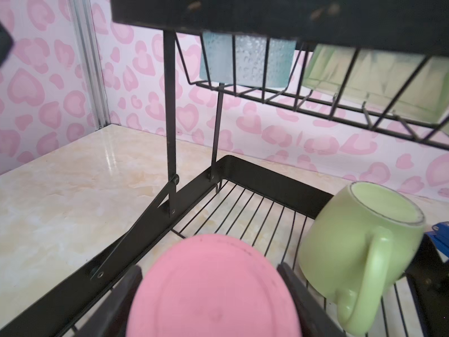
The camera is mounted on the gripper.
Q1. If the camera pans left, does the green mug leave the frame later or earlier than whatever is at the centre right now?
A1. earlier

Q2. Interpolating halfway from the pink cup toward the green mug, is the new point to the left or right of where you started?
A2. right

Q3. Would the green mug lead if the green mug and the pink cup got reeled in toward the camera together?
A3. no

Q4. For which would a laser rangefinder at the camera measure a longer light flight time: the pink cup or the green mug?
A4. the green mug

